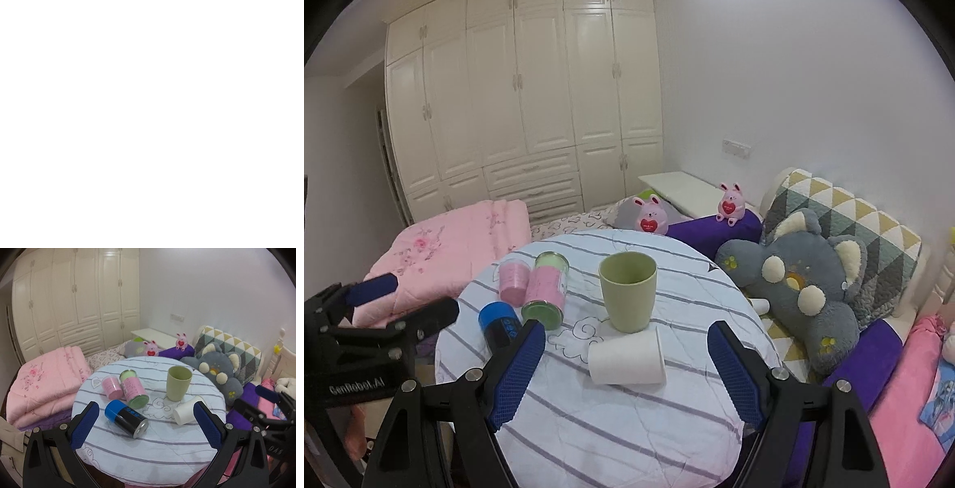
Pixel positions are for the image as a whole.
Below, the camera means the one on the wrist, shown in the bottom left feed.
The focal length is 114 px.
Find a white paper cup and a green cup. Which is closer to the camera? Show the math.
White paper cup: at (187, 410), depth: about 27.2 cm
Green cup: at (178, 383), depth: about 31.1 cm
Comparison: 27.2 < 31.1
Closer to the camera: white paper cup
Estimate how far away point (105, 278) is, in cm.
134.4
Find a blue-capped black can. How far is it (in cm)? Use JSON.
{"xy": [126, 418], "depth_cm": 25.2}
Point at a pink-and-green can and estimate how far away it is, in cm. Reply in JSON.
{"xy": [134, 391], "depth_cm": 32.4}
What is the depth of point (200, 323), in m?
1.147
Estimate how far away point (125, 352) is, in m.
1.430
